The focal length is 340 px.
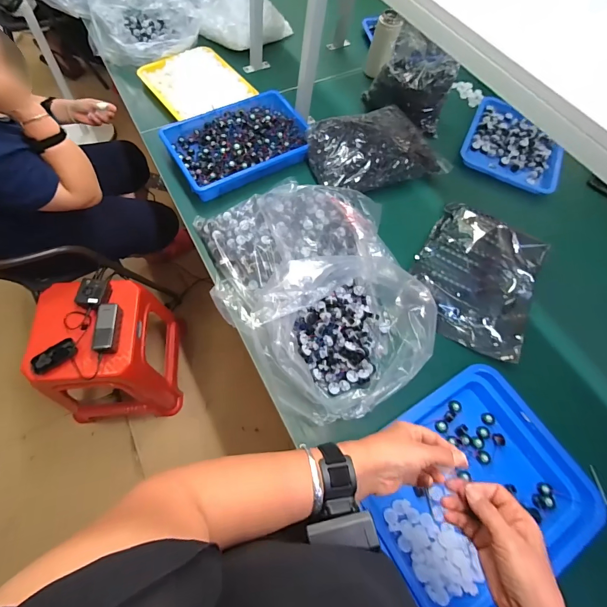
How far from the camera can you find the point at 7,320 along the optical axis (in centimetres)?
143.8

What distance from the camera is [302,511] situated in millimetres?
372

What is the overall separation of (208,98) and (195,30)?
0.283m

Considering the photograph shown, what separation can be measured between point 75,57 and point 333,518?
2794 mm

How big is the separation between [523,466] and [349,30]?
4.595 ft

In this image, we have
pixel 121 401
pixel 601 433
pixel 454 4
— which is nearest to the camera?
pixel 454 4

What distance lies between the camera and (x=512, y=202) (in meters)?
1.021

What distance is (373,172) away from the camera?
0.854m

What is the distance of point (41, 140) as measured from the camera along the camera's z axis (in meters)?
0.690

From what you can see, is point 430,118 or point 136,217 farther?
point 136,217

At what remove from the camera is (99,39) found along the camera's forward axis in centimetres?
100.2

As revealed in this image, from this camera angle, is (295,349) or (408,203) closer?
(295,349)

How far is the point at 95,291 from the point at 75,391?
609 millimetres

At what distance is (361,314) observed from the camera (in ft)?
2.272

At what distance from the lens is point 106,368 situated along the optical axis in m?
0.913

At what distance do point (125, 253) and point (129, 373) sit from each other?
1.561 feet

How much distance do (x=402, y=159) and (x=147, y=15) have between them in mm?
1042

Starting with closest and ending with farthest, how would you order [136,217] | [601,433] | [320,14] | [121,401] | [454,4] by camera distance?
1. [454,4]
2. [320,14]
3. [601,433]
4. [136,217]
5. [121,401]

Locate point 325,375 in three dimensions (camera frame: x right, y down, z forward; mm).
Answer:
(39, 136, 695)

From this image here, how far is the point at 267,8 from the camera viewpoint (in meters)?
1.027

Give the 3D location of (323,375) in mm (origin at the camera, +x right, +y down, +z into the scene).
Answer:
(35, 134, 692)

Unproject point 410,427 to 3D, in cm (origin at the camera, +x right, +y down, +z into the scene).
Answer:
(12.9, 14.9, 45.7)

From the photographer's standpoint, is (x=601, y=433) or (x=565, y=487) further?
(x=601, y=433)
